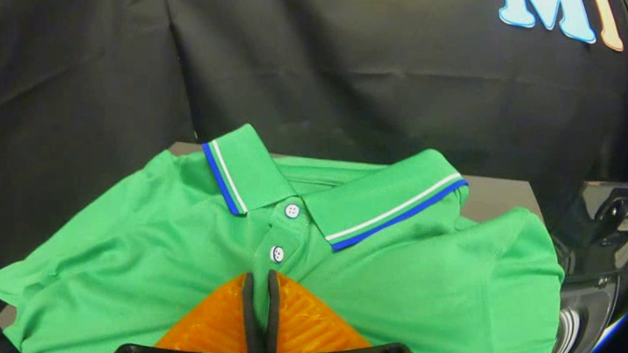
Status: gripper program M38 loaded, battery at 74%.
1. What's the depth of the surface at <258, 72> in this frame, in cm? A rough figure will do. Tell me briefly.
About 71 cm from the camera.
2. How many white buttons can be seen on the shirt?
Two buttons
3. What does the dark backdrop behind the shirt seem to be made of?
It seems to be made of black cloth.
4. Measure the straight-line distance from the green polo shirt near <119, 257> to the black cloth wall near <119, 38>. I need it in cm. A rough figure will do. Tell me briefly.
approx 60 cm
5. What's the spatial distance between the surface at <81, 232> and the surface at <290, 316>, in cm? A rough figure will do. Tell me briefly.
approx 18 cm
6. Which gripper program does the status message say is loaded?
The status message says gripper program M38 is loaded.
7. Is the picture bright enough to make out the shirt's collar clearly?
Yes, it is well lit
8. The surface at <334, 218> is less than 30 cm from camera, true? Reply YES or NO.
YES.
